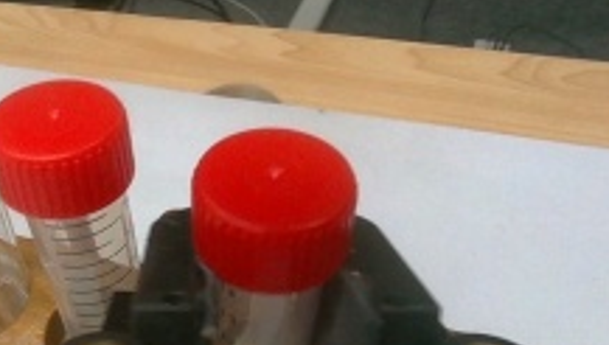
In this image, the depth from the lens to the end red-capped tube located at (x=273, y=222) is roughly 7.2 cm.
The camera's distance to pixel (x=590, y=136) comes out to 31.7 cm.
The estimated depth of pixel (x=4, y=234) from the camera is 10.5 cm.
